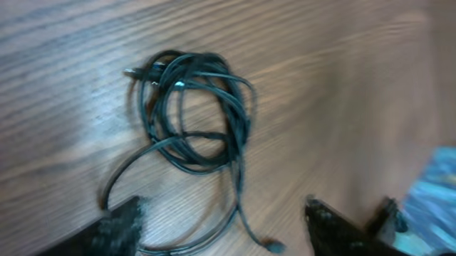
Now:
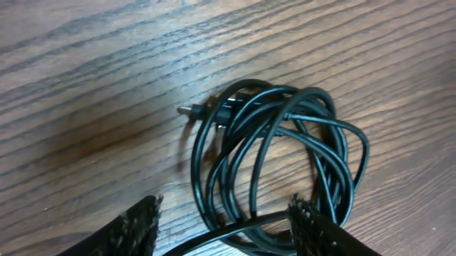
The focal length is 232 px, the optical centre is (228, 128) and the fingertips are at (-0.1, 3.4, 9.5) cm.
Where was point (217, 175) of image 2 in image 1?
[154, 112]
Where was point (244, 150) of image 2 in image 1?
[170, 94]
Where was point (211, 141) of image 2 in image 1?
[149, 94]
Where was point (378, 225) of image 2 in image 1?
[272, 150]
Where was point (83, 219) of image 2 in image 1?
[60, 153]
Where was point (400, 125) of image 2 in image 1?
[278, 82]
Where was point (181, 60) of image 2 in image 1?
[121, 39]
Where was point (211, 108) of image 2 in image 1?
[146, 70]
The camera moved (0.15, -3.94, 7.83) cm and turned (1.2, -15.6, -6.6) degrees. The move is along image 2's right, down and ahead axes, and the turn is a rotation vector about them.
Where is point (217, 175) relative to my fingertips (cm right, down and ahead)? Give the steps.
In image 1: (154, 112)
Lens distortion: small
With the camera's turn undone = (154, 112) rotated by (-1.2, 15.6, 6.6) degrees = (221, 113)
Parallax in y = 113 - 175 = -62 px
Pixels from centre = 113 - 128 = -15 px
Depth = (focal length * move down - pixels from centre * move ahead) / parallax = (232 * (-3.94) - (-15) * 7.83) / (-62) = (-914.08 - (-117.45)) / (-62) = -796.63 / (-62) = 12.8 cm
Right of the camera = (x - centre x) * depth / focal length = (217 - 228) * 12.8 / 232 = -0.6 cm
Down from the camera = (y - centre y) * depth / focal length = (175 - 128) * 12.8 / 232 = 2.6 cm
Offset = (right, down, depth) - fingertips = (-0.6, 2.6, 12.8) - (-0.1, 3.4, 9.5) = (-0.5, -0.8, 3.3) cm
Between the fingers? no
